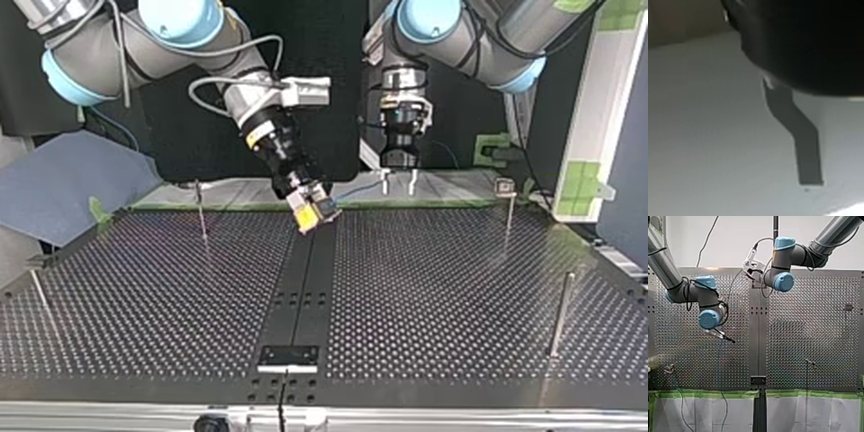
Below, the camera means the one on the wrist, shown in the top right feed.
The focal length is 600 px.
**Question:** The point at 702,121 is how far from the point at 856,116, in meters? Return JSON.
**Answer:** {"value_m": 0.510}

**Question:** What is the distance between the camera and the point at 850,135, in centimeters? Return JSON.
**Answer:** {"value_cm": 184.2}

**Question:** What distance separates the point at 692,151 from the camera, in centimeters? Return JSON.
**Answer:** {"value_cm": 189.8}

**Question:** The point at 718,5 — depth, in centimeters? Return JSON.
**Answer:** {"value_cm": 260.1}

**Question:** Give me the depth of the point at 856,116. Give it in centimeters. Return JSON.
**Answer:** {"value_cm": 194.1}

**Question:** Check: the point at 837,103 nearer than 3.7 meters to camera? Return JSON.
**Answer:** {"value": true}

